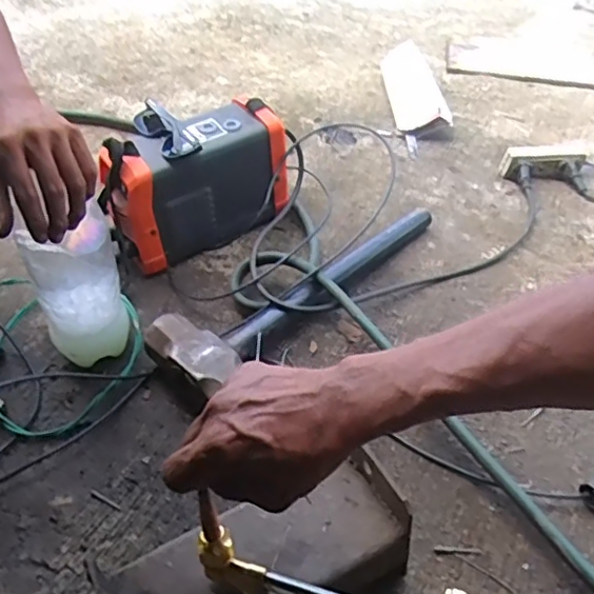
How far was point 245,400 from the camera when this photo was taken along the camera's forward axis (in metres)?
0.383

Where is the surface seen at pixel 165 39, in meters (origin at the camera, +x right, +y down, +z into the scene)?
(-0.293, -0.575, 1.377)

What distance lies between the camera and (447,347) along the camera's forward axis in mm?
366

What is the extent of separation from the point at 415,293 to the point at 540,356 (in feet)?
1.587

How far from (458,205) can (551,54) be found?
28.33 inches

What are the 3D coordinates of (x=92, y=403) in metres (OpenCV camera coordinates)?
(-0.234, 0.122, 0.703)

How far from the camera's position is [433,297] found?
80.7cm

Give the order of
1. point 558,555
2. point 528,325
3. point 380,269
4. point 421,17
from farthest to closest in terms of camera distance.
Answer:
point 421,17 → point 380,269 → point 558,555 → point 528,325

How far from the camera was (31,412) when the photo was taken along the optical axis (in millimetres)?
707

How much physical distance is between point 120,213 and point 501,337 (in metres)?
0.569

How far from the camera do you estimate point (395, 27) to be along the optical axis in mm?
1551

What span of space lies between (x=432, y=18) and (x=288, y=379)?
4.995 ft

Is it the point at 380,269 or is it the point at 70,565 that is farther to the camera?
the point at 380,269

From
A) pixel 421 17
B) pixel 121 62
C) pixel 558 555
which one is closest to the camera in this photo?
pixel 558 555

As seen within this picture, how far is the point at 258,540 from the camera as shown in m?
0.504

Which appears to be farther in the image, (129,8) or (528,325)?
(129,8)

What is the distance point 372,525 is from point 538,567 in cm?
17.7

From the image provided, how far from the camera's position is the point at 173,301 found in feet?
2.659

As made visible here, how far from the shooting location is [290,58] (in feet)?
4.369

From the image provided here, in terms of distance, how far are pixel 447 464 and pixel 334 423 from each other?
0.319m

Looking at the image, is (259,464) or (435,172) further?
(435,172)

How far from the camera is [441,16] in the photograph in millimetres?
1661

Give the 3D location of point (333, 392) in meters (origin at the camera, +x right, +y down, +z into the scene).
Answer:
(0.022, 0.059, 0.382)
